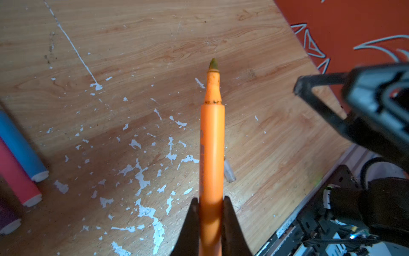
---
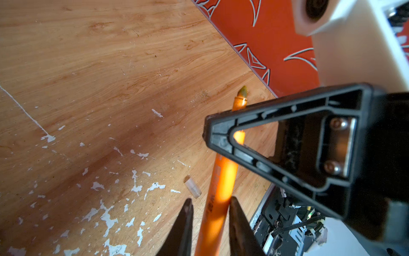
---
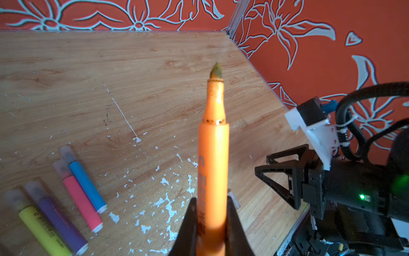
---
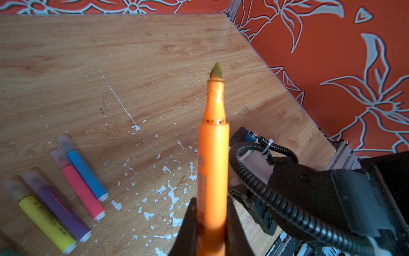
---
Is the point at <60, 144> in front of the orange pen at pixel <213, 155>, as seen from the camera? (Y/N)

N

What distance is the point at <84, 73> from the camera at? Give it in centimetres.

Approximately 33.1 cm

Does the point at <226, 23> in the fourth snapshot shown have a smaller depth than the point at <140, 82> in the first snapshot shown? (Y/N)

N

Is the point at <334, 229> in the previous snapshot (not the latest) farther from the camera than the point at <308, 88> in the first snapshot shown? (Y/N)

Y

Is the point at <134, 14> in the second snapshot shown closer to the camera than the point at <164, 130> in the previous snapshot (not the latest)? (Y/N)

N

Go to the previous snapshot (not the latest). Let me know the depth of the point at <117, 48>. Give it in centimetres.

Approximately 43.4 cm

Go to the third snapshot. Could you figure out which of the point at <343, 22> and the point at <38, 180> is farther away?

The point at <343, 22>

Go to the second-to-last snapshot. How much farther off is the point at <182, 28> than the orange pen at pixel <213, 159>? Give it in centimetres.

Approximately 55.0 cm

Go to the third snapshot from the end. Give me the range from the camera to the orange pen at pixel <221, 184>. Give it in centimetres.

Approximately 8.3 cm

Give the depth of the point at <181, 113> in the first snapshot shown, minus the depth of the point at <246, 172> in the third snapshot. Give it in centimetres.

-11.7 cm

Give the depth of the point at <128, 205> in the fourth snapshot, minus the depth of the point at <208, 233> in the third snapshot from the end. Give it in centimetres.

17.1 cm

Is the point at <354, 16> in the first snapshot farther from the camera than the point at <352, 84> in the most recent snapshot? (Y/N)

N

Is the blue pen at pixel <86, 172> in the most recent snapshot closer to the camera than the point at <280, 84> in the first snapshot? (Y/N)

Y

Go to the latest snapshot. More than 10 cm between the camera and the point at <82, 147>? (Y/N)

Y

